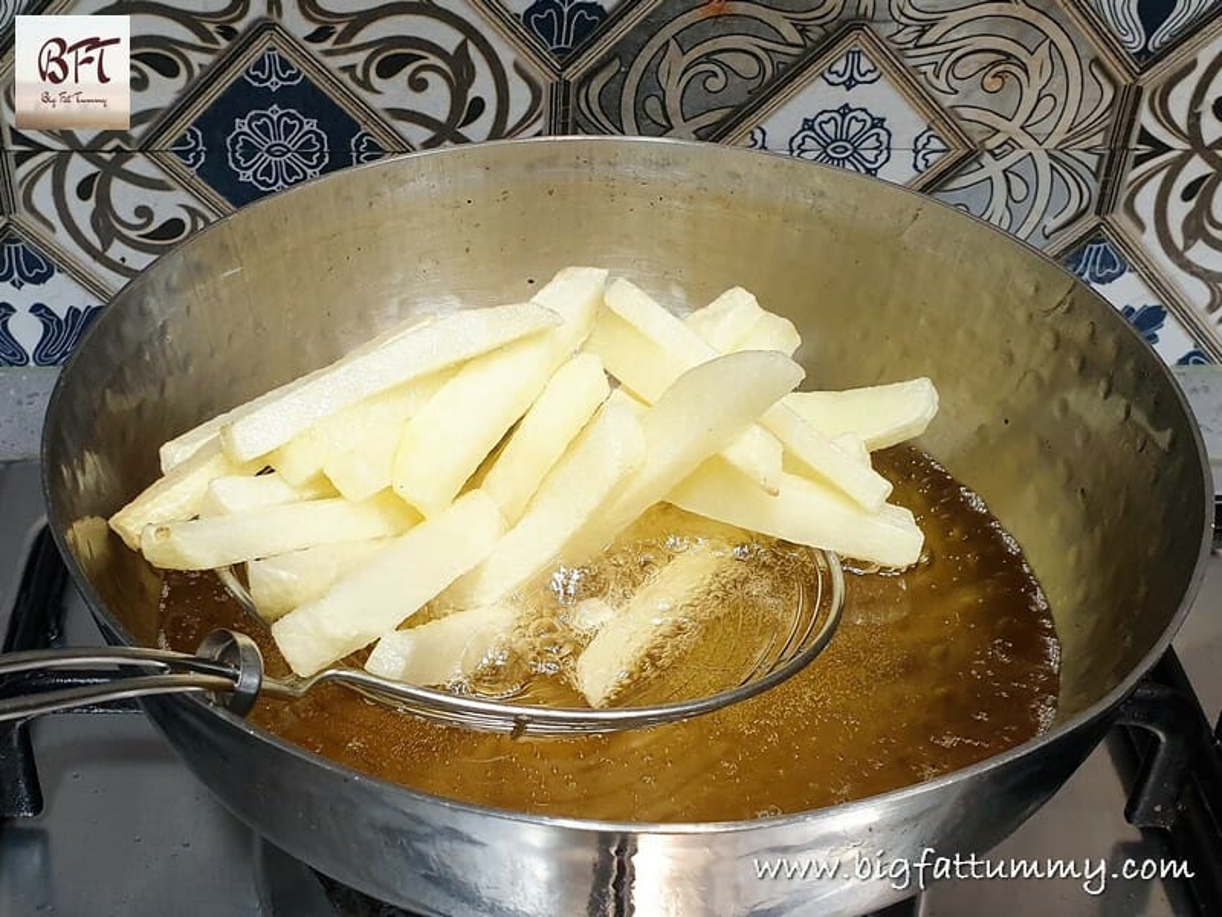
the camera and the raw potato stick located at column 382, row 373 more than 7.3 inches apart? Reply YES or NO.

YES.

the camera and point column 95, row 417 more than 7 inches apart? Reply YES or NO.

YES.

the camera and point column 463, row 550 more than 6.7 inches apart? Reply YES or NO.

YES.

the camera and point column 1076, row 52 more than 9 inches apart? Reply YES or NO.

YES.

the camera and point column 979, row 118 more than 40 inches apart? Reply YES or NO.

NO.

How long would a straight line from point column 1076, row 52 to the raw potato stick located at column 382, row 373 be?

About 0.229 metres, straight-line.

